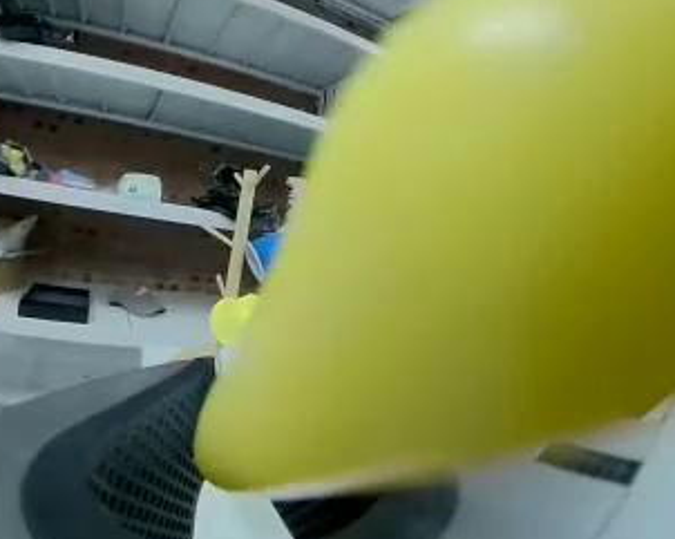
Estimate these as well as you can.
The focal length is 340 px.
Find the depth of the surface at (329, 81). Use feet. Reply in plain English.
Along the camera's viewing axis, the surface at (329, 81) is 5.8 feet out.
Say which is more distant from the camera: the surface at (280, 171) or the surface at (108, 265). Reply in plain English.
Between the surface at (280, 171) and the surface at (108, 265), the object deeper in the scene is the surface at (280, 171).
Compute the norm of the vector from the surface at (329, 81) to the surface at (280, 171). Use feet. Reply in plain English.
The actual distance between the surface at (329, 81) and the surface at (280, 171) is close to 2.0 feet.
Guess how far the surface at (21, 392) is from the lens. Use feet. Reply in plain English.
Relative to the camera, the surface at (21, 392) sits at a depth of 3.2 feet.
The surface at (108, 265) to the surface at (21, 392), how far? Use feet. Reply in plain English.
A string stretched from the surface at (108, 265) to the surface at (21, 392) would measure 2.4 feet.
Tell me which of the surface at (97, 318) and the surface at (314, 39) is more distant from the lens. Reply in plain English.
Of the pair the surface at (97, 318) and the surface at (314, 39), the one farther out is the surface at (314, 39).
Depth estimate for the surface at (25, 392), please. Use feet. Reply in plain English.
The range from the camera to the surface at (25, 392) is 3.2 feet.
